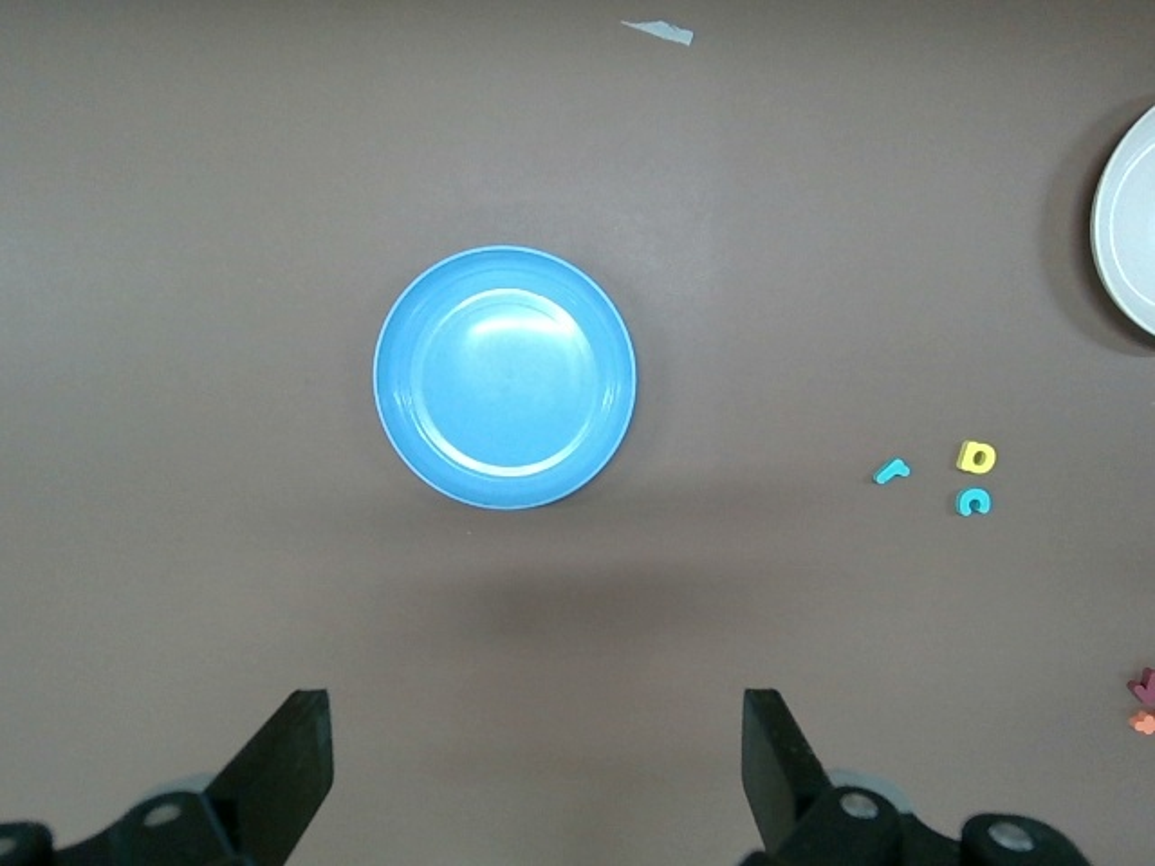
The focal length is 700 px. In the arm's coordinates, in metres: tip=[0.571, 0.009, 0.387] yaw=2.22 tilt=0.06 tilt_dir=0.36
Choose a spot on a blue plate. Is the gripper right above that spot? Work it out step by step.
Blue plate: at (506, 374)
Where the gripper would land: (579, 447)
Gap right in the image ≈ -0.056 m
Gap up in the image ≈ 0.057 m
Image right, in the arm's axes = (cos(yaw), sin(yaw)) = (cos(2.22), sin(2.22)) = (-0.605, 0.797)
Image up, in the arm's axes = (-sin(yaw), cos(yaw)) = (-0.797, -0.605)
Move = gap right × image right + gap up × image up = -0.056 × (-0.605, 0.797) + 0.057 × (-0.797, -0.605) = (-0.012, -0.079) m
New position = tip + move = (0.571, 0.009) + (-0.012, -0.079) = (0.559, -0.070) m
Length of the move = √((-0.012)² + (-0.079)²) = 0.080 m
Lined up (within 0.02 m)? 0.080 ≥ 0.02, so no
